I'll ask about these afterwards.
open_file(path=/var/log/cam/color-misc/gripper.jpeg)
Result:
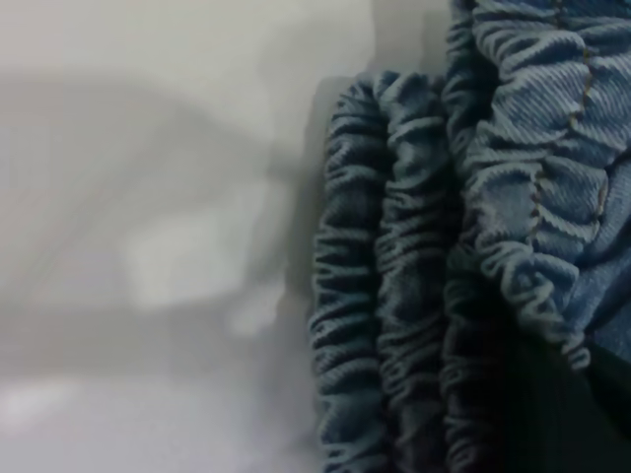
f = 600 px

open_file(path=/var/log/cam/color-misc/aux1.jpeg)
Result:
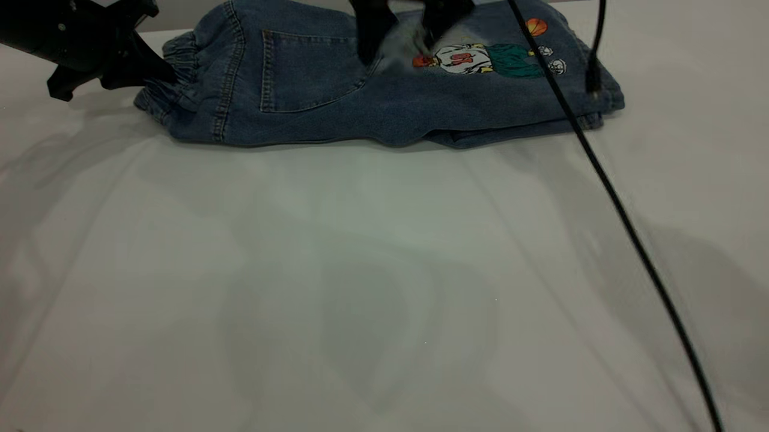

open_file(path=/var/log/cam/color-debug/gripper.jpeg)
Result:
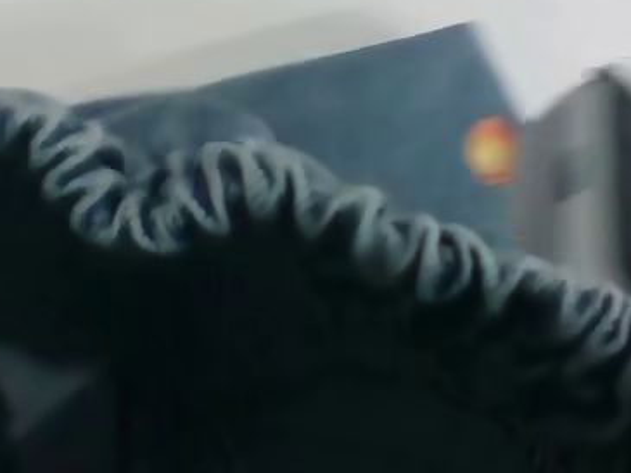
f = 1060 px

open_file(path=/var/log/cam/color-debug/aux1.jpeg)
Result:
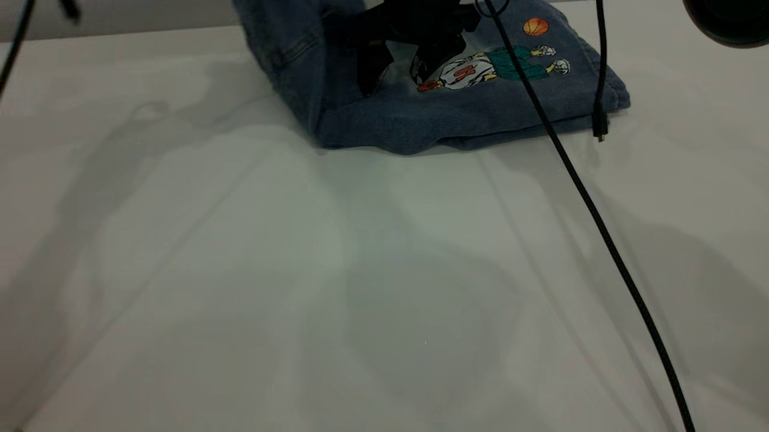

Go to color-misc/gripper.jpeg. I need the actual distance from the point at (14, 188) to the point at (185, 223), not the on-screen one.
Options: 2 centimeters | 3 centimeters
3 centimeters

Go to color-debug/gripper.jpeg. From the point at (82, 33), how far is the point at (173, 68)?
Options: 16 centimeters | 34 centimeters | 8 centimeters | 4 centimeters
4 centimeters

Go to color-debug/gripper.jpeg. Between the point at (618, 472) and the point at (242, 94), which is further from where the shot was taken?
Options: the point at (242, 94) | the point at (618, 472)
the point at (242, 94)

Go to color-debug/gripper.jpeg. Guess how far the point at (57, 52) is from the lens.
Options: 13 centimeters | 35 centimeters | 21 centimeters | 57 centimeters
35 centimeters

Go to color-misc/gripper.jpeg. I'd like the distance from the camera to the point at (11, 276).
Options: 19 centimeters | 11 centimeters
11 centimeters

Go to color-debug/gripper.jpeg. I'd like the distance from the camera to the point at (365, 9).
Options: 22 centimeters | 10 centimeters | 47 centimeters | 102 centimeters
47 centimeters

